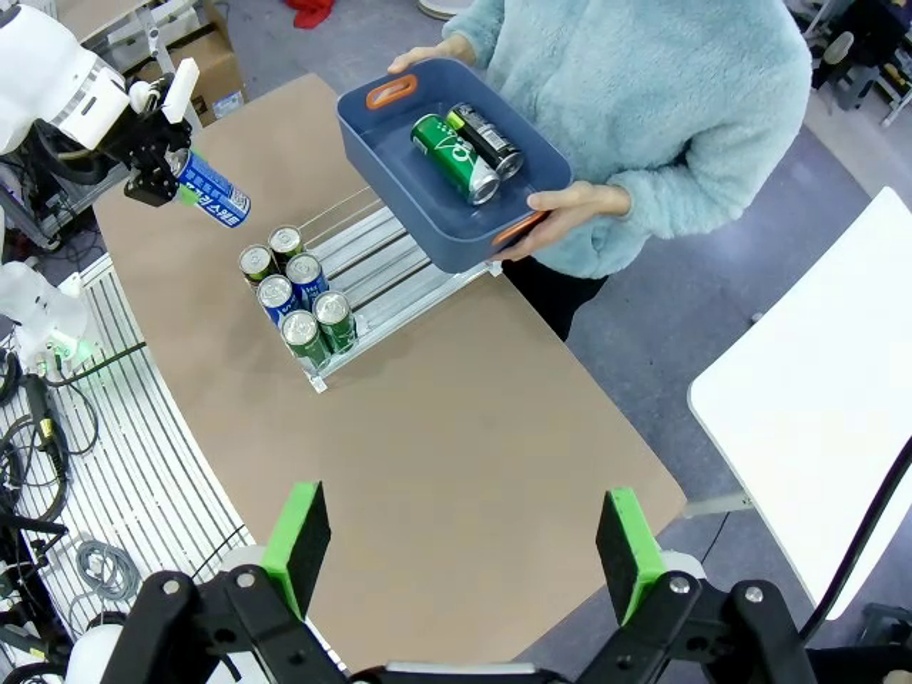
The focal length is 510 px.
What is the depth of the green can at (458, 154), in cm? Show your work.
True size ≈ 5.1 cm
Opposite edges: (441, 170), (470, 144)
Apparent size = √((470 − 441)² + (170 − 144)²) = 39 px
Depth = focal length × true size ÷ apparent size = 510 × 5.1 ÷ 39 = 66.7 cm
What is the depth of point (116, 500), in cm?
83.5
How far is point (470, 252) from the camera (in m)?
0.583
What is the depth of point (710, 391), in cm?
84.7
